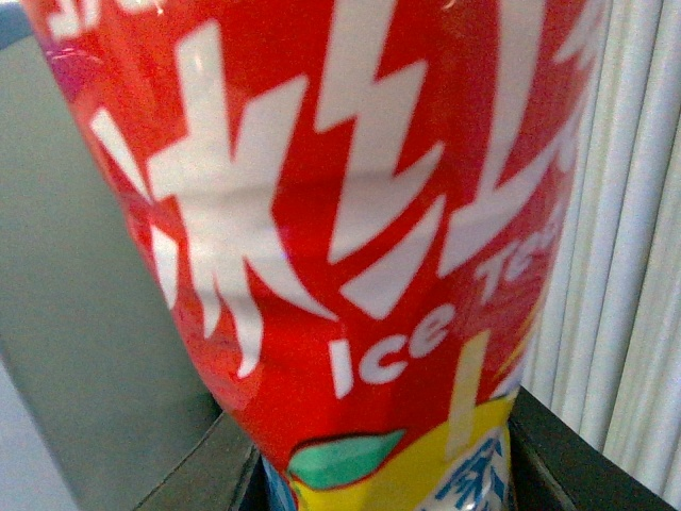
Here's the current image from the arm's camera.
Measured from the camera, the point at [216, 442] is 7.0 centimetres away.
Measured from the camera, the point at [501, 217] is 5.3 centimetres away.
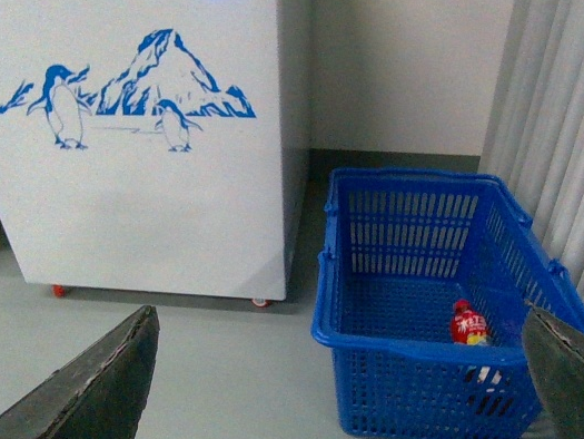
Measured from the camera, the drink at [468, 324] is 76.1 centimetres away.
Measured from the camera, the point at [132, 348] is 8.6 centimetres away.
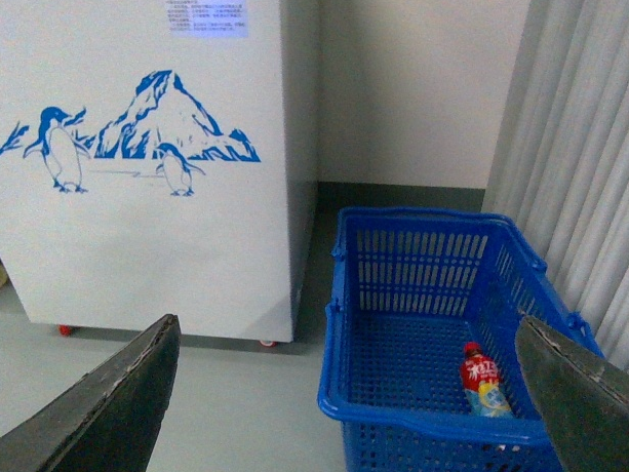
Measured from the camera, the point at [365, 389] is 73.3 centimetres away.
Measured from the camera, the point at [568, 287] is 66.3 centimetres away.
